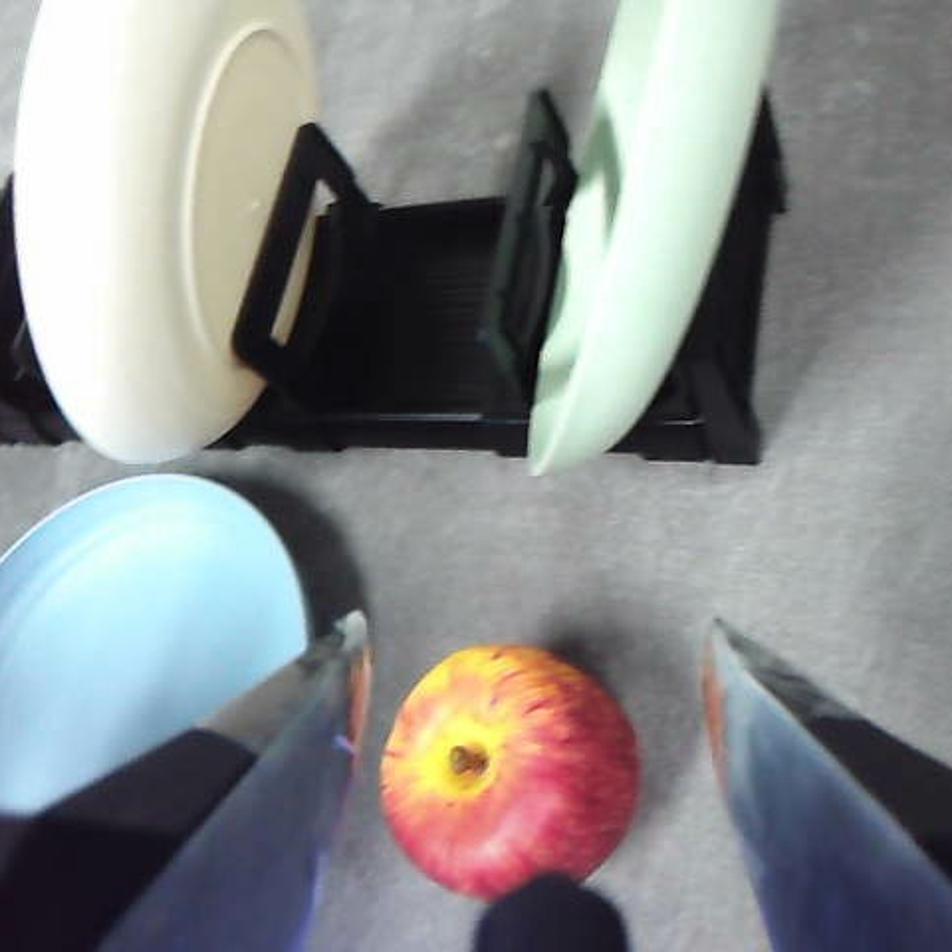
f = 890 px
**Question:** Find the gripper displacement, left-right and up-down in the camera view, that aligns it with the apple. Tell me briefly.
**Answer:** Shift it 0.7 centimeters to the left and 8.7 centimeters down.

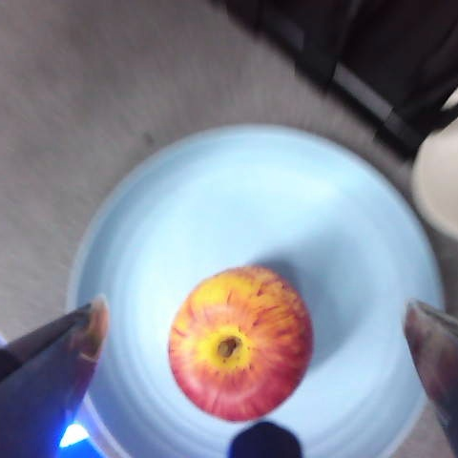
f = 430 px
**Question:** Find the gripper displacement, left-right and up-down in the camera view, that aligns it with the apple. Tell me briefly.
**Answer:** Shift it 0.7 centimeters to the left and 3.1 centimeters down.

